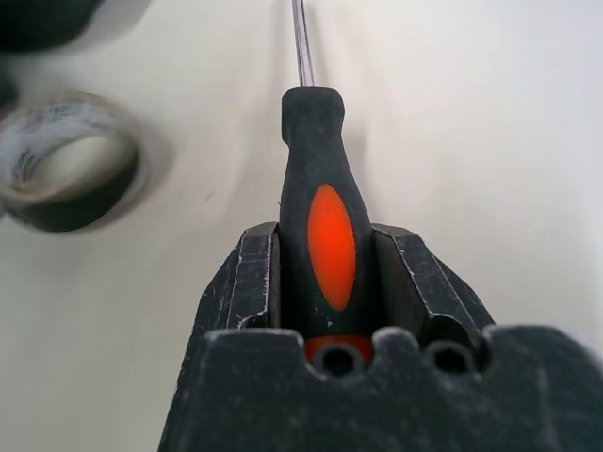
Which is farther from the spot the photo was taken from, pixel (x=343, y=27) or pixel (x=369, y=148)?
pixel (x=343, y=27)
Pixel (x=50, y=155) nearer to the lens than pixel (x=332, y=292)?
no
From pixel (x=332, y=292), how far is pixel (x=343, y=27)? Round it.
15 centimetres
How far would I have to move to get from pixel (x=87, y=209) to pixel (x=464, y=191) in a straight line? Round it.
13 centimetres
